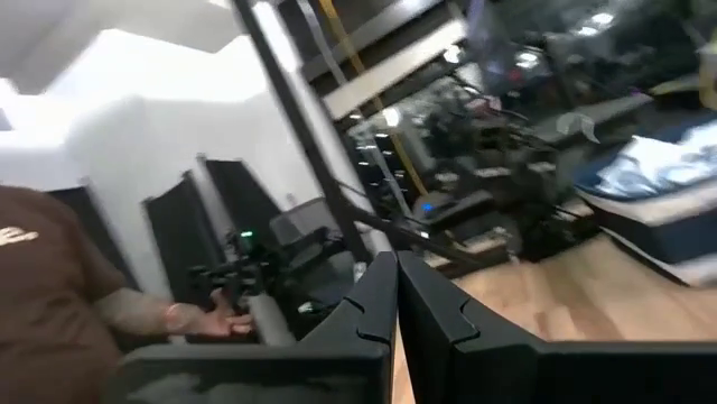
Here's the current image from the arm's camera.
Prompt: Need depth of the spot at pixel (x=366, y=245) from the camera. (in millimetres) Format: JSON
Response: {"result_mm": 857}

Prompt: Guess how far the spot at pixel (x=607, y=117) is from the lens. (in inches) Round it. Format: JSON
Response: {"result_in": 41}

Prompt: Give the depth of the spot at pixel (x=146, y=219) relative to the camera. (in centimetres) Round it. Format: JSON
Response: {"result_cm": 301}

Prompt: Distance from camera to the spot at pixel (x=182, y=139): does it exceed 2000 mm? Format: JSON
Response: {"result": true}

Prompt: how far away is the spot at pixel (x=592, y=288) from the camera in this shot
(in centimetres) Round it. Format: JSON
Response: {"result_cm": 51}

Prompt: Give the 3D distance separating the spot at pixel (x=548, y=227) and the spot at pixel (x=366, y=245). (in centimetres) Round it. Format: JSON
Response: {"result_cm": 39}

